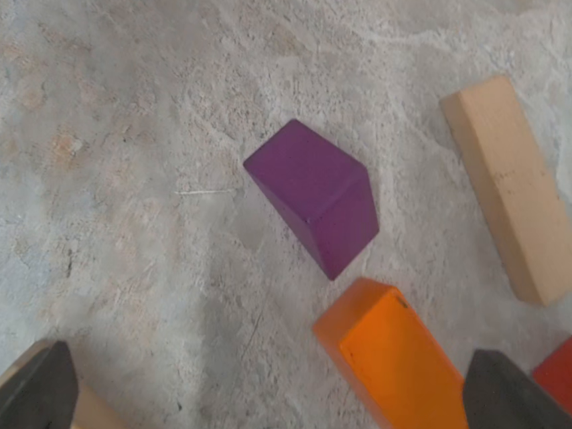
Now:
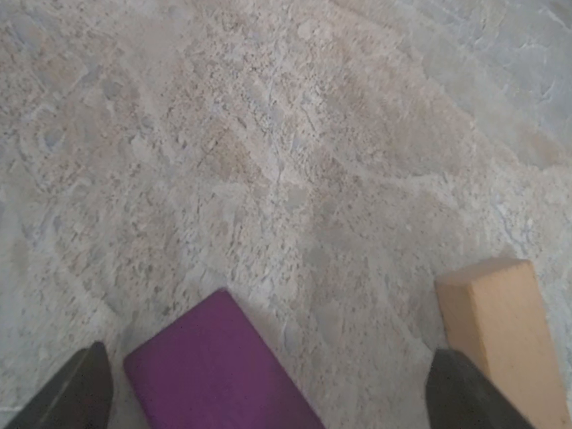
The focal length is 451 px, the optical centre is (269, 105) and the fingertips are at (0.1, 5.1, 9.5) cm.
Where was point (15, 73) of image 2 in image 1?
[148, 13]
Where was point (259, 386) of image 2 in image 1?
[323, 156]
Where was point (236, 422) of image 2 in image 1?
[313, 173]
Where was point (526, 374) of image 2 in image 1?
[509, 144]
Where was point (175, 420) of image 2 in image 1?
[278, 178]
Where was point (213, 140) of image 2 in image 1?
[271, 32]
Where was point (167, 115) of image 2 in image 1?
[239, 21]
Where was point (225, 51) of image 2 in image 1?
out of view
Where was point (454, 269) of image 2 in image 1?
[452, 92]
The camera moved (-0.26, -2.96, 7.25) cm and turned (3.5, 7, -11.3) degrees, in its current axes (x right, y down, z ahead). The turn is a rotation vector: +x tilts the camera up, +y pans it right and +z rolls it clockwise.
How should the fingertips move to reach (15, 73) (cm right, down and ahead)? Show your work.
Same point in image 1: (148, 13)
Lens distortion: small
Corrected for the turn = (148, 13) rotated by (-3.5, -7, 11.3) degrees = (107, 10)
Parallax in x = 107 − 15 = 92 px
Pixels from centre = 107 − 269 = -162 px
Depth = (focal length × move right − pixels from centre × move ahead) ÷ parallax = (451 × (-0.26) − (-162) × 7.25) ÷ 92 = (-117.26 − (-1174.5)) ÷ 92 = 1057.24 ÷ 92 = 11.5 cm
Right of the camera = (x − centre x) × depth ÷ focal length = (15 − 269) × 11.5 ÷ 451 = -6.5 cm
Down from the camera = (y − centre y) × depth ÷ focal length = (73 − 105) × 11.5 ÷ 451 = -0.8 cm
From the fingertips = (right, down, depth) − fingertips = (-6.5, -0.8, 11.5) − (0.1, 5.1, 9.5) = (-6.6, -5.9, 2.0) cm
Is that point where the fingertips would close? no
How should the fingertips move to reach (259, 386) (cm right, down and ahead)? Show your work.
Same point in image 1: (323, 156)
Lens distortion: small
Corrected for the turn = (323, 156) rotated by (-3.5, -7, 11.3) degrees = (254, 188)
Parallax in y = 188 − 386 = -198 px
Pixels from centre = 188 − 105 = 83 px
Depth = (focal length × move down − pixels from centre × move ahead) ÷ parallax = (451 × (-2.96) − 83 × 7.25) ÷ (-198) = (-1334.96 − 601.75) ÷ (-198) = -1936.71 ÷ (-198) = 9.8 cm
Right of the camera ≈ -0.2 cm
Down from the camera ≈ 5.7 cm
From the fingertips = (right, down, depth) − fingertips = (-0.2, 5.7, 9.8) − (0.1, 5.1, 9.5) = (-0.3, 0.6, 0.3) cm
Is that point where the fingertips would close? yes
